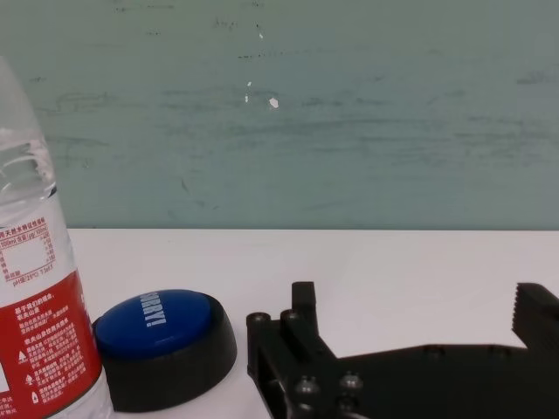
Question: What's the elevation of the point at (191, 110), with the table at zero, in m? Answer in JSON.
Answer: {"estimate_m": 0.120}

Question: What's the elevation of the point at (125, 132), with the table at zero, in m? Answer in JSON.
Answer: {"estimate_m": 0.102}

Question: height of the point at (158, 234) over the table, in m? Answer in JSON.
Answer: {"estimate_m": 0.000}

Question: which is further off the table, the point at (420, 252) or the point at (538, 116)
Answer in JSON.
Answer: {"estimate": "point at (538, 116)"}

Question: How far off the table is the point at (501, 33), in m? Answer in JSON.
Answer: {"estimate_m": 0.164}

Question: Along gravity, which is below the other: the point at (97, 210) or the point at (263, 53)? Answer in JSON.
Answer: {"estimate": "point at (97, 210)"}

